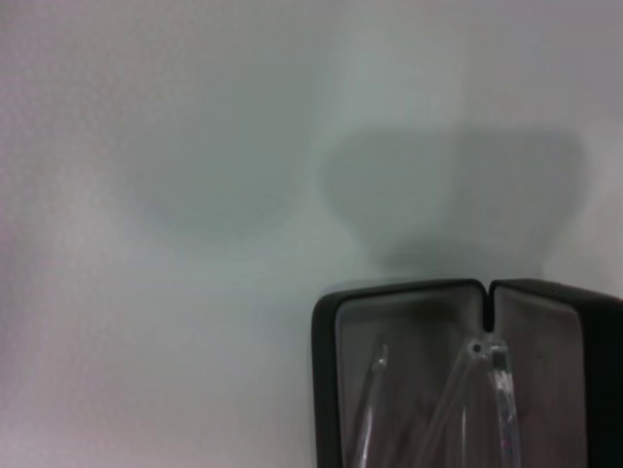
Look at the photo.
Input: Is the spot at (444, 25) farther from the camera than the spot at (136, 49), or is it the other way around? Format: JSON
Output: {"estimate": "spot at (444, 25)"}
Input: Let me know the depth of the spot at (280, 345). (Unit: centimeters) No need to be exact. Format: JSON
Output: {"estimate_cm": 22}
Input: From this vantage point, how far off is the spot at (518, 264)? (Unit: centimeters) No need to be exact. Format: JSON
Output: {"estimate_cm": 24}
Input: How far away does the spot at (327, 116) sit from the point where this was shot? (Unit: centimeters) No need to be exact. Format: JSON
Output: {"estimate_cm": 22}
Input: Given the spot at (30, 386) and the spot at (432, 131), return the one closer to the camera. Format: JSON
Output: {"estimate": "spot at (30, 386)"}
